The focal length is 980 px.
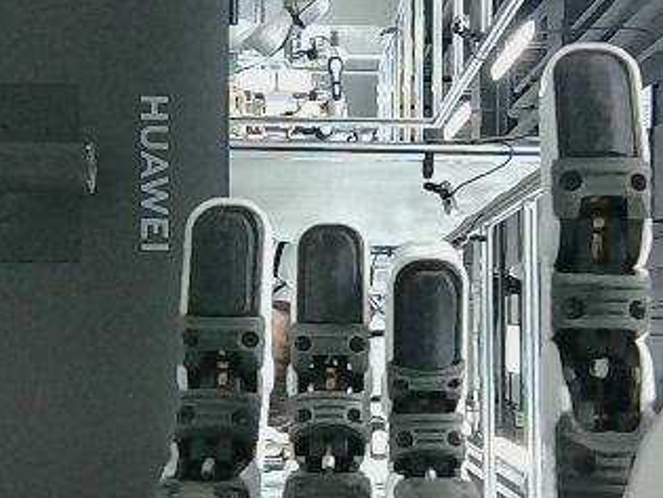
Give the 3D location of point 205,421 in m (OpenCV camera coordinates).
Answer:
(-0.026, 0.035, 0.201)

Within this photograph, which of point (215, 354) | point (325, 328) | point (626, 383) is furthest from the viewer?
point (325, 328)

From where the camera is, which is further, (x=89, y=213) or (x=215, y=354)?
(x=89, y=213)

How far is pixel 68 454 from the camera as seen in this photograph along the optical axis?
0.66 metres

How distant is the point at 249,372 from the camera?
206 millimetres

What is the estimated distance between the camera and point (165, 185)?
668mm

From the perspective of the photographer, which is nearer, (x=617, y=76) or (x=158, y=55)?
(x=617, y=76)

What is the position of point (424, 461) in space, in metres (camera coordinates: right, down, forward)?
(0.021, 0.049, 0.222)

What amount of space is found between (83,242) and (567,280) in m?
0.53

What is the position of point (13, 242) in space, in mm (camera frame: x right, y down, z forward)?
(-215, -4, 667)

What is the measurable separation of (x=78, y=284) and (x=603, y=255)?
20.83 inches

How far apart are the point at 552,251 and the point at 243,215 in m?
0.07

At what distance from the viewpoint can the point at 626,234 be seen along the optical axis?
0.608 feet

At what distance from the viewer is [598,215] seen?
186mm

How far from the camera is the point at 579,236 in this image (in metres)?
0.19

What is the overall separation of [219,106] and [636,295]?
523mm

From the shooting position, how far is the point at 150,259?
26.28 inches

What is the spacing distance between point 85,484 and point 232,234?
502 millimetres

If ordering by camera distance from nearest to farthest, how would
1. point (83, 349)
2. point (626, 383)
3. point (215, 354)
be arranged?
point (626, 383)
point (215, 354)
point (83, 349)

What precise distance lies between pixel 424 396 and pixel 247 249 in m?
0.05

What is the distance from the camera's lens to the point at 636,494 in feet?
0.31

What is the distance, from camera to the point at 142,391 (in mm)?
665

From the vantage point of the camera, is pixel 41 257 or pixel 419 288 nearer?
pixel 419 288
